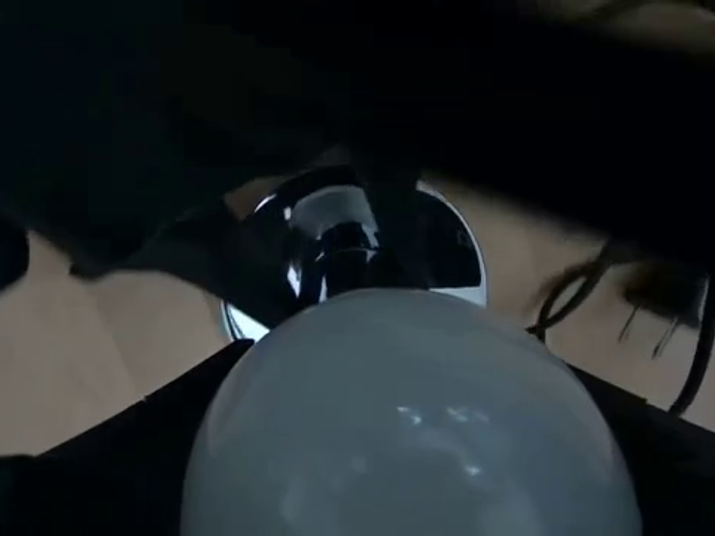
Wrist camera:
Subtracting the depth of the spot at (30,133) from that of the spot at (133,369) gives fifteen centimetres.
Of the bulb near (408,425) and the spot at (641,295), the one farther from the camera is the spot at (641,295).
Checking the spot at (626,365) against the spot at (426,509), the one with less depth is the spot at (426,509).
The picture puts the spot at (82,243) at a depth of six centimetres.
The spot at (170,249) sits thirteen centimetres from the camera.
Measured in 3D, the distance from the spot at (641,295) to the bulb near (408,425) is eighteen centimetres.
